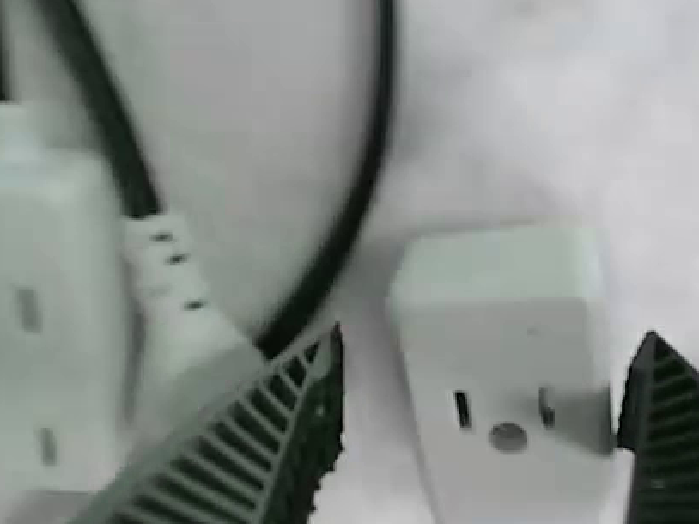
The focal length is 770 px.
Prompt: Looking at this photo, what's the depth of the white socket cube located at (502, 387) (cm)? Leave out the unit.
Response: 11.5

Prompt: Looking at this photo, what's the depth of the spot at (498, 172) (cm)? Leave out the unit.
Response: 12.2

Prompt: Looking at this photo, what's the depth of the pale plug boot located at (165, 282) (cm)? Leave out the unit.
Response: 12.1

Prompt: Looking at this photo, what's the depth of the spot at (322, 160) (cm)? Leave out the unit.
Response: 12.3

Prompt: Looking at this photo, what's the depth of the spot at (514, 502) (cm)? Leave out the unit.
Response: 12.4

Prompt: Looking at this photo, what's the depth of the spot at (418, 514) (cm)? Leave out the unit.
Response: 14.9

